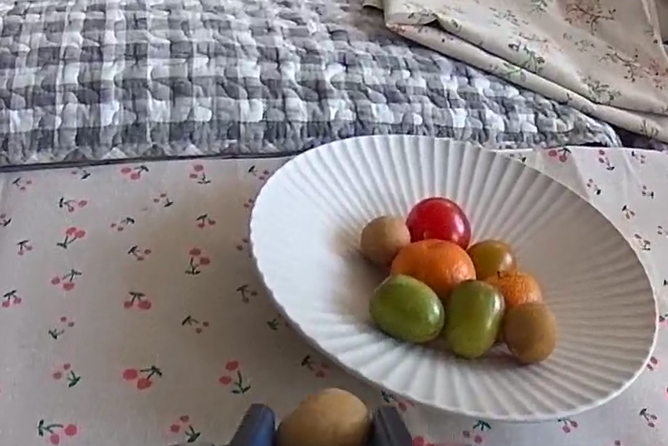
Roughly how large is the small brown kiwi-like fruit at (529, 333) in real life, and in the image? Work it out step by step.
Real size ≈ 2.7 cm
Endpoints: (529, 303), (529, 363)
Size in the image = 363 - 303 = 60 px
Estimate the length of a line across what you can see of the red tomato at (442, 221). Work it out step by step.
Real size ≈ 3.5 cm
Endpoints: (407, 216), (469, 225)
Size in the image = sqrt((469 - 407)^2 + (225 - 216)^2) = 63 px
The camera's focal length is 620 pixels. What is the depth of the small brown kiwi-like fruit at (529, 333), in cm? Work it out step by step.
Distance from the camera = focal length * real size / size in the image = 620 * 2.7 / 60 = 27.9 cm
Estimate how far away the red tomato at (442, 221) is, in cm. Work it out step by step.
Distance from the camera = focal length * real size / size in the image = 620 * 3.5 / 63 = 34.4 cm
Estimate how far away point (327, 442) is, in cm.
13.7
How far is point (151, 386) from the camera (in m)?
0.266
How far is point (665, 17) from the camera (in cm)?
58.3
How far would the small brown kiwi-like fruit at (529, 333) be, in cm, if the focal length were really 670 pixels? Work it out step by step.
Distance from the camera = focal length * real size / size in the image = 670 * 2.7 / 60 = 30.2 cm
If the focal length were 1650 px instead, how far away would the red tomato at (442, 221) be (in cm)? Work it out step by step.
Distance from the camera = focal length * real size / size in the image = 1650 * 3.5 / 63 = 91.7 cm
